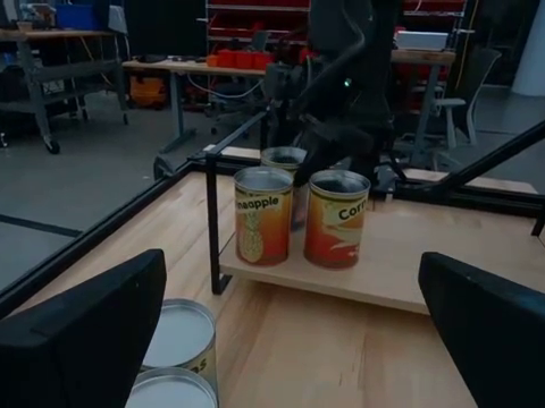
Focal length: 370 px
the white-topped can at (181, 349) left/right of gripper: left
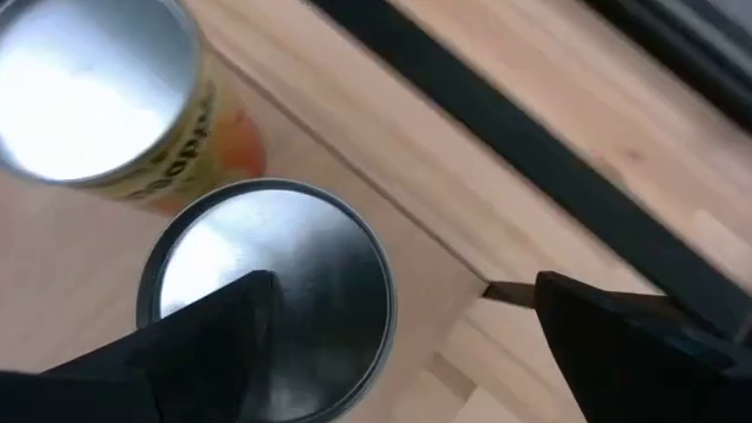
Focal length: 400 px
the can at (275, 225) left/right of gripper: left
